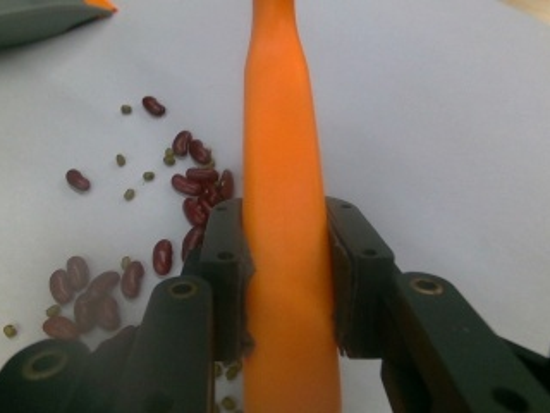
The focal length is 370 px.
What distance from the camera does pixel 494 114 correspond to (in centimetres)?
23.7

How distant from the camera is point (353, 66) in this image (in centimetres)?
24.3

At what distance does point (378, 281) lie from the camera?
0.07 m

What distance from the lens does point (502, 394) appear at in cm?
4.9

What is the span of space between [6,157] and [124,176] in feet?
0.20

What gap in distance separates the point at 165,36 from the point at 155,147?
9.0cm

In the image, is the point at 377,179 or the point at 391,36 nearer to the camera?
the point at 377,179

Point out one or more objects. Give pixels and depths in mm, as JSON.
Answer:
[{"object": "brush", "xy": [282, 184], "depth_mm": 80}]

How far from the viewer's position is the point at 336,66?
0.792 feet

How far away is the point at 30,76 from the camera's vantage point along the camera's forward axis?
208 mm

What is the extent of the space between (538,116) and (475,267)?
12.2 cm

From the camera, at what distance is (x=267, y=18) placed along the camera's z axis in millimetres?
98

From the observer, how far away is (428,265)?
18.0 cm

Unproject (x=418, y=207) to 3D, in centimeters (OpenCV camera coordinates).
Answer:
(7.3, 0.0, 19.6)

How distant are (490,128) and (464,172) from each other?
0.04 metres

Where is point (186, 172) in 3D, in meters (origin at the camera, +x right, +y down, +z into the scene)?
(-0.045, -0.017, 0.187)

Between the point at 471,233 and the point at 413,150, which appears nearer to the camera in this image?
the point at 471,233
